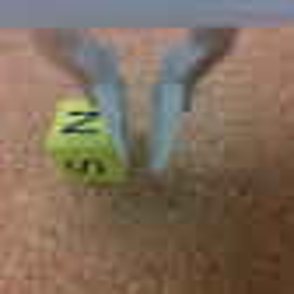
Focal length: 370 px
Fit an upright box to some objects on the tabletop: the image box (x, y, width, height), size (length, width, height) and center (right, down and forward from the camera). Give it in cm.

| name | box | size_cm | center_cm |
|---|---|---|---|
| yellow letter cube | [46, 98, 80, 84] | [3.5, 3.4, 3.4] | [-3.0, -0.3, 20.5] |

